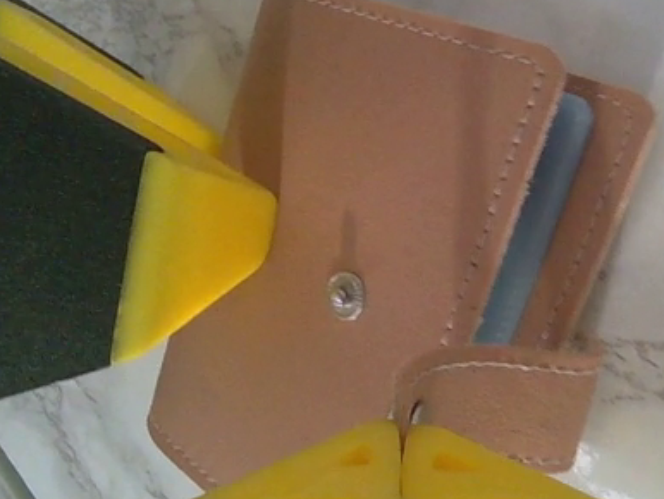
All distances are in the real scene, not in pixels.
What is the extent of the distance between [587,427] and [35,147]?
0.327 feet

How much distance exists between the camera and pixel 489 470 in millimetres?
77

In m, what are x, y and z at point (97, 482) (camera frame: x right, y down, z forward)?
(-0.066, 0.066, 0.204)

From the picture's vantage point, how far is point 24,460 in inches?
8.85

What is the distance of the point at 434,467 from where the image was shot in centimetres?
7.9

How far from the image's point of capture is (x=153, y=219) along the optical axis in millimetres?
104

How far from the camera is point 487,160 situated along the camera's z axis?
10.5 centimetres

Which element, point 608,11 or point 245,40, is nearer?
point 608,11

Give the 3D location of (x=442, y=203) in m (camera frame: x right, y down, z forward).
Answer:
(0.018, -0.008, 0.111)

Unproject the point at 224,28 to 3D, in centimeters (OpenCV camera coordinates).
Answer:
(-2.6, -5.4, 16.4)

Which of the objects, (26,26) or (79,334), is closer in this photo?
(79,334)

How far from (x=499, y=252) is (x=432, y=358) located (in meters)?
0.020

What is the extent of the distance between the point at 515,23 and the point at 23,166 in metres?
0.086

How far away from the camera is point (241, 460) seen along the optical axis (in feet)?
0.465

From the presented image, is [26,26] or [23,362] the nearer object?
[23,362]

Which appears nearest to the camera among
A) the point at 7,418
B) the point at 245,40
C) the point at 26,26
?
the point at 26,26

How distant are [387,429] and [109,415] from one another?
0.131 metres

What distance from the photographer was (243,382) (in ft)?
0.458

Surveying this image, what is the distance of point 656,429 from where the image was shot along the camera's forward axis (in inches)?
4.40

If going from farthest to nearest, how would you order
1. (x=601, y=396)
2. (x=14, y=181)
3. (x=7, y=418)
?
(x=7, y=418) → (x=601, y=396) → (x=14, y=181)

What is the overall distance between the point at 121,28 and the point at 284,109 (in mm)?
80

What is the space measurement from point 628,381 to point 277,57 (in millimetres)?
88

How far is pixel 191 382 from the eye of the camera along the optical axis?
14.9cm
